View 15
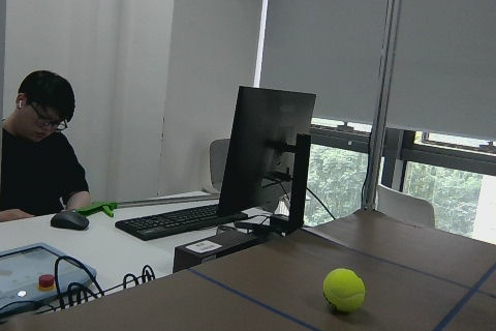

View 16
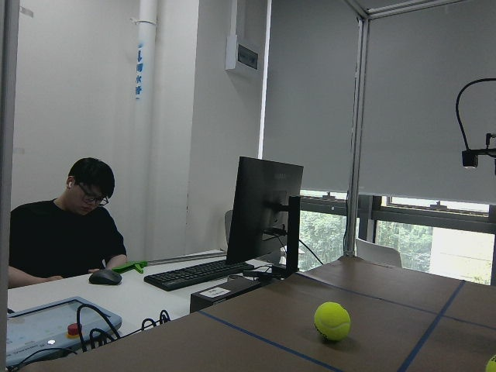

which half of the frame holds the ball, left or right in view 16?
right

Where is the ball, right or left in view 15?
right

